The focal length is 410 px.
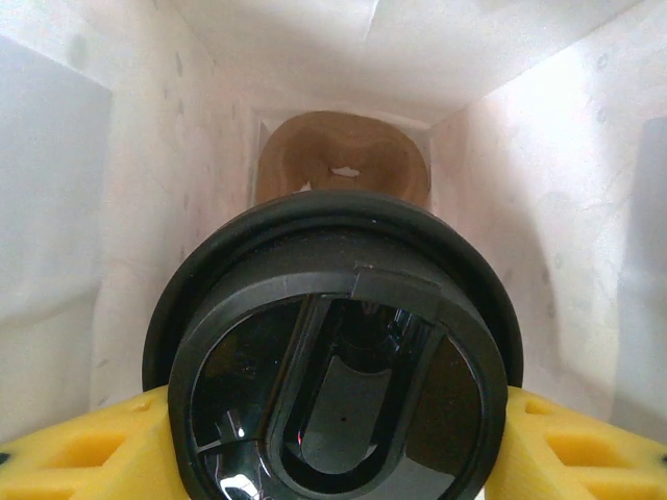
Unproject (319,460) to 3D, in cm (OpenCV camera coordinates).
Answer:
(-0.3, 4.1, 8.1)

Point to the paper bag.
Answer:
[63,208]

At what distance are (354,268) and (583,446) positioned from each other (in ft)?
0.164

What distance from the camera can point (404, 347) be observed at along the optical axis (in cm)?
7.7

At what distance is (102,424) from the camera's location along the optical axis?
7.2 cm

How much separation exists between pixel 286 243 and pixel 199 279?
2.2 centimetres

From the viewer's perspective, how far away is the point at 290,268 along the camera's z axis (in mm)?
75

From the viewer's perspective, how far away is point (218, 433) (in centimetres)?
8.0

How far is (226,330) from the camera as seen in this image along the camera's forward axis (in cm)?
7.6

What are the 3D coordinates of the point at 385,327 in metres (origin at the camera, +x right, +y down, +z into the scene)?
(0.010, 0.014, 0.077)

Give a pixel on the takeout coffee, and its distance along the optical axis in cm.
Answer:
(334,344), 7.7 cm

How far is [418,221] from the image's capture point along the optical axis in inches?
3.47

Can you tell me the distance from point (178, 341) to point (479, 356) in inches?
2.60

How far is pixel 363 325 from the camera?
3.02 inches

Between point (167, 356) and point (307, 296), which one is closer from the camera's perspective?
point (307, 296)

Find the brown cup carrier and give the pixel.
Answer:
(342, 156)

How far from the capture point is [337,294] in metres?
0.073

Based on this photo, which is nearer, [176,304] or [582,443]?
[582,443]

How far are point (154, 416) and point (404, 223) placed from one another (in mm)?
63
